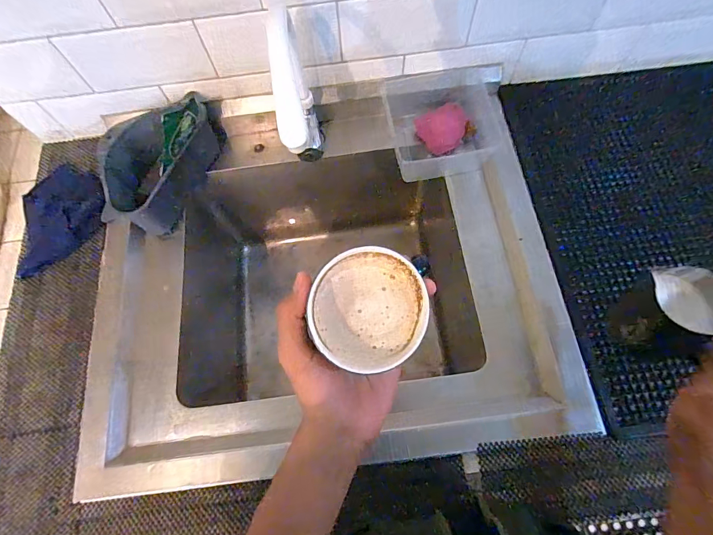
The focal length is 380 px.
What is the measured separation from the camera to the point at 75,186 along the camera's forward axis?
2.122ft

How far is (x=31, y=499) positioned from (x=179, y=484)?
196 mm

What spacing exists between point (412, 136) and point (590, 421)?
519 millimetres

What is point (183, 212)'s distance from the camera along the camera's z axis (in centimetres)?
64.4

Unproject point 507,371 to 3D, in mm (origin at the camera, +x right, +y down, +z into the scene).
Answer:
(217, 150, 554)

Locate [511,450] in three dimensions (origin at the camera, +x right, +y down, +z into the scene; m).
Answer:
(0.200, 0.237, 0.497)

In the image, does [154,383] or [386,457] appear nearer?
[386,457]

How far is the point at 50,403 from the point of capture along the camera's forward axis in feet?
1.794

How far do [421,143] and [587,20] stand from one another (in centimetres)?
31.9

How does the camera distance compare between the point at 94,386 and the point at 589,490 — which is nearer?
the point at 589,490

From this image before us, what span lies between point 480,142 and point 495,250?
0.665 ft

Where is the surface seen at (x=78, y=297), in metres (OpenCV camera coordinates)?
(-0.432, 0.047, 0.598)

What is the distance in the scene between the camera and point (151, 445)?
1.733ft

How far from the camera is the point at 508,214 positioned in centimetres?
61.4

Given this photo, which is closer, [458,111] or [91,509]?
[91,509]

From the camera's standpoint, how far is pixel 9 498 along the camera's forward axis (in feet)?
1.659

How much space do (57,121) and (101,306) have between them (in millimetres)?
354

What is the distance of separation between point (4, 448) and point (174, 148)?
0.483 metres

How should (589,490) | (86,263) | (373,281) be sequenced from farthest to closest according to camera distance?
(86,263) > (589,490) > (373,281)

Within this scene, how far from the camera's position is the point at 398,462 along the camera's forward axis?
500 mm

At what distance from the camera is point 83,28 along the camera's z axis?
53.5cm

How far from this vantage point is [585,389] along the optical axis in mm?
523

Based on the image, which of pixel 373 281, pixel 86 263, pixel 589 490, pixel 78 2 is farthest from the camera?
pixel 86 263
